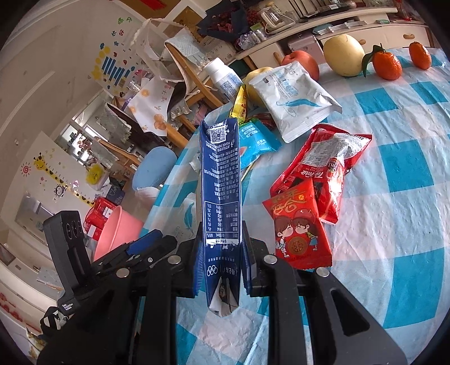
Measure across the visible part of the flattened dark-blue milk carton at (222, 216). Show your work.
Real span ≈ 2.4 cm
Endpoints: (202, 217), (241, 216)
Span in the image = √((241 − 202)² + (217 − 216)²) = 39 px
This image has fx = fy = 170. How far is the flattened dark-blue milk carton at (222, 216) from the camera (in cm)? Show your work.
Depth = focal length × real span / span in the image = 170 × 2.4 / 39 = 10.5 cm
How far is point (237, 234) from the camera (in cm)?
10.1
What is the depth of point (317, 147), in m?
0.166
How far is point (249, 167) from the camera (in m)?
0.235
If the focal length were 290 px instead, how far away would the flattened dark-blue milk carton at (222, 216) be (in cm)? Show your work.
Depth = focal length × real span / span in the image = 290 × 2.4 / 39 = 17.8 cm
